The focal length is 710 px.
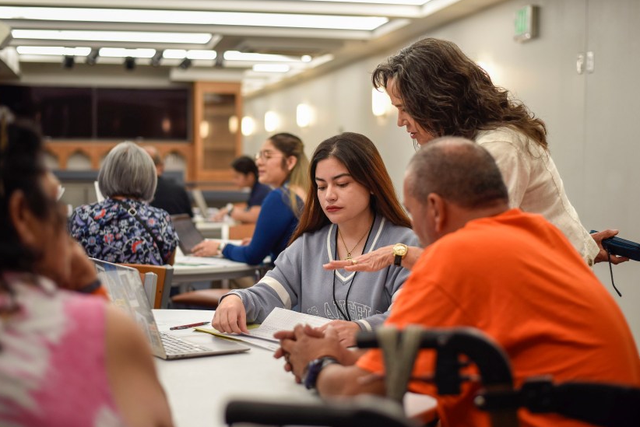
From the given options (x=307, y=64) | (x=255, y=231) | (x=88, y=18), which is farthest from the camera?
(x=307, y=64)

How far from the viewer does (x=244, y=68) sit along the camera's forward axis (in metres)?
10.2

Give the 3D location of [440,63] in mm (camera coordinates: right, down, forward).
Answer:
(382, -477, 2240)

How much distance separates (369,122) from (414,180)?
307 inches

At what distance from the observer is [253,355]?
1879 mm

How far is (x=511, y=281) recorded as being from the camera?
1.29 metres

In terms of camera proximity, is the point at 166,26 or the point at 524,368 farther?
the point at 166,26

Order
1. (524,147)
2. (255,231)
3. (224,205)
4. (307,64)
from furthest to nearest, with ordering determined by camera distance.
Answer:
(307,64) → (224,205) → (255,231) → (524,147)

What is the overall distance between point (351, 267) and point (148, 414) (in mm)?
941

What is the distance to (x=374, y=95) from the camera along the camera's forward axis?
28.8ft

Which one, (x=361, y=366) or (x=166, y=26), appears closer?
(x=361, y=366)

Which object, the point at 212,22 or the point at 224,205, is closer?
the point at 212,22

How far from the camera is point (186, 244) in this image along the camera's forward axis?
4.47 meters

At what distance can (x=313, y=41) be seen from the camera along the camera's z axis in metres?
7.75

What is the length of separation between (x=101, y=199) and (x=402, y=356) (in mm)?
3267

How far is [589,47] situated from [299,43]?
3.55 m

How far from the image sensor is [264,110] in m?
14.4

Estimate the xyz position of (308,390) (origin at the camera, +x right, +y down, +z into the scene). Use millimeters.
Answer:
(-25, 399, 1587)

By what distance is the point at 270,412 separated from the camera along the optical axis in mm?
870

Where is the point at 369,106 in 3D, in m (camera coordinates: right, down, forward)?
(0.64, -1.39, 9.16)

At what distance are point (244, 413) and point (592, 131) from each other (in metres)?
4.53

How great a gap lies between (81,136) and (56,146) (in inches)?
15.5

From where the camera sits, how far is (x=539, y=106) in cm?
551
